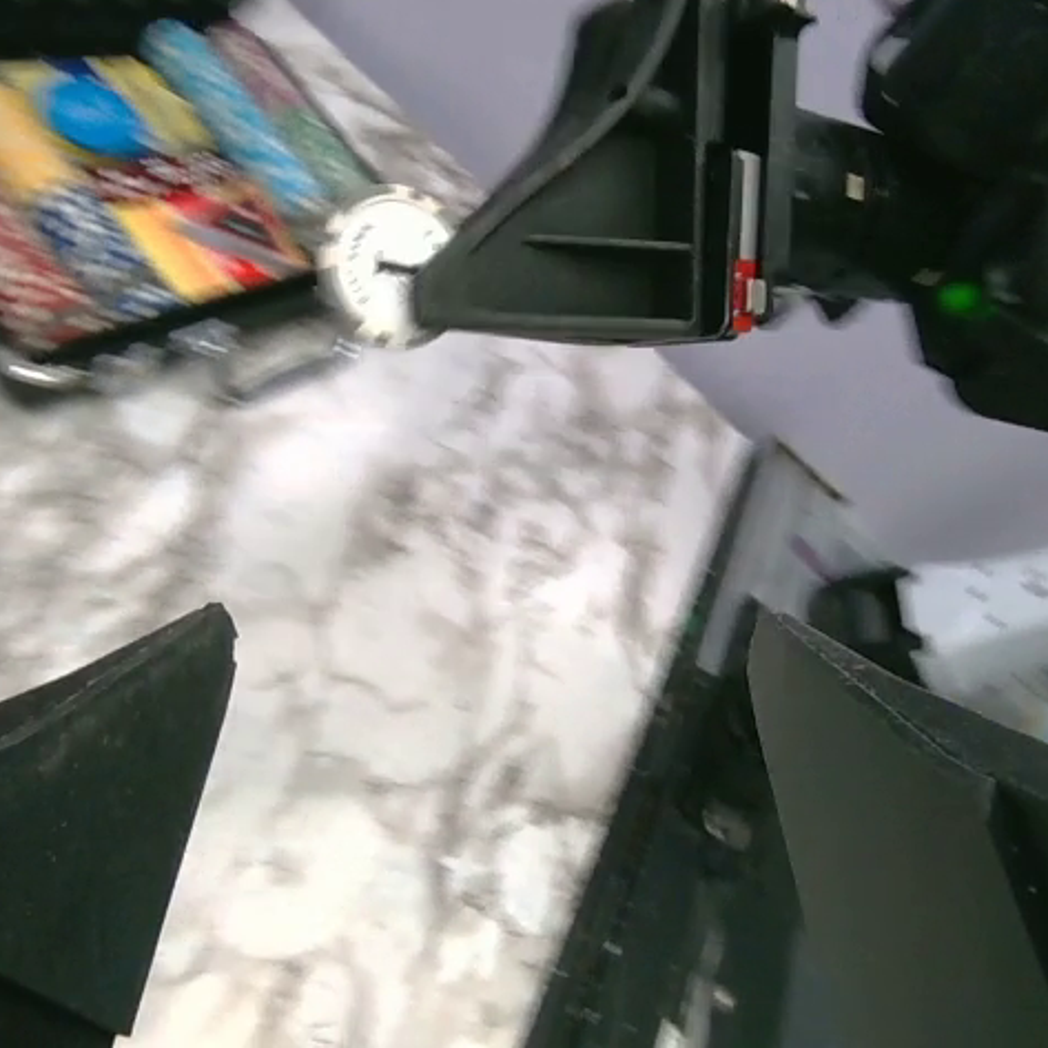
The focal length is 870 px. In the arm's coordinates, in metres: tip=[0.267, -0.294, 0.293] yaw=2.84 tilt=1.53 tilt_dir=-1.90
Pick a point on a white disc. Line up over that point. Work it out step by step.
White disc: at (384, 262)
Where the gripper would land: (133, 936)
Error right in the picture ≈ -0.023 m (measured parallel to the ground, though from here the point appears right of the landing spot)
Error up in the picture ≈ 0.108 m
Picture right, in the arm's axes = (cos(yaw), sin(yaw)) = (cos(2.84), sin(2.84)) = (-0.955, 0.297)
Picture up, in the arm's axes = (-sin(yaw), cos(yaw)) = (-0.297, -0.955)
Move = error right · picture right + error up · picture up = -0.023 · (-0.955, 0.297) + 0.108 · (-0.297, -0.955) = (-0.010, -0.110) m
New position = tip + move = (0.267, -0.294) + (-0.010, -0.110) = (0.257, -0.404) m
Distance to move = √((-0.010)² + (-0.110)²) = 0.110 m
Lined up already (within 0.02 m)? 0.110 ≥ 0.02, so no
